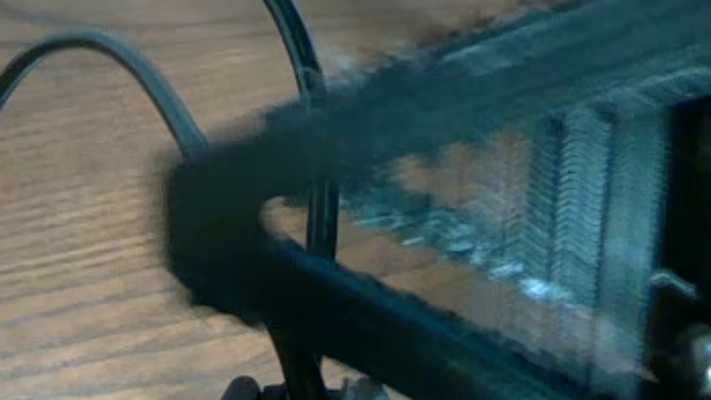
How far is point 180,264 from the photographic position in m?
0.081

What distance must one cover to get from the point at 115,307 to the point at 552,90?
1.101ft

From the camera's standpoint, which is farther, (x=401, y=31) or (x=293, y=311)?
(x=401, y=31)

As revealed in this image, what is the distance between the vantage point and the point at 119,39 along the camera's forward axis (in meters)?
0.388

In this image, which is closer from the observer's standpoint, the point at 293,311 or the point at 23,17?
the point at 293,311

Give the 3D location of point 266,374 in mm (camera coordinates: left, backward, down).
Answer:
(53, -390, 102)

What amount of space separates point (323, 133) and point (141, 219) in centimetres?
32.3

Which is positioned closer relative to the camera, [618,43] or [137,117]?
[618,43]

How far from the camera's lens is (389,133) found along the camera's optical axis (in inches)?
2.84

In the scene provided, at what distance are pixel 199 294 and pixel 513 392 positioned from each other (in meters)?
0.038

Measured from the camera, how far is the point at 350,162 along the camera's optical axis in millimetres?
74

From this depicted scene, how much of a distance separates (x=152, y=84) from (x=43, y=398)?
0.186 metres

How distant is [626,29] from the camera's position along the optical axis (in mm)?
63

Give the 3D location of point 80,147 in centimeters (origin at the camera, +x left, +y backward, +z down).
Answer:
(15.6, -36.5, -3.0)

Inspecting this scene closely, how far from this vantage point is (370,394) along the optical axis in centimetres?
8.6

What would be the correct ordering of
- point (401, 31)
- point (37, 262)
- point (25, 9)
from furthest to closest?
point (401, 31)
point (25, 9)
point (37, 262)

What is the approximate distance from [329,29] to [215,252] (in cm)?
40.3

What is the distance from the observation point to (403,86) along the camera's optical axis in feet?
0.233

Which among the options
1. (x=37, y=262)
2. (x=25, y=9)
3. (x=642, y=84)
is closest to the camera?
(x=642, y=84)

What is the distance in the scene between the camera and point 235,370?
38.3 centimetres

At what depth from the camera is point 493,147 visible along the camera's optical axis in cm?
7.1

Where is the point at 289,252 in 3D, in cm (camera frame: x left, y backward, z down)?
(0.8, -7.8, 0.6)
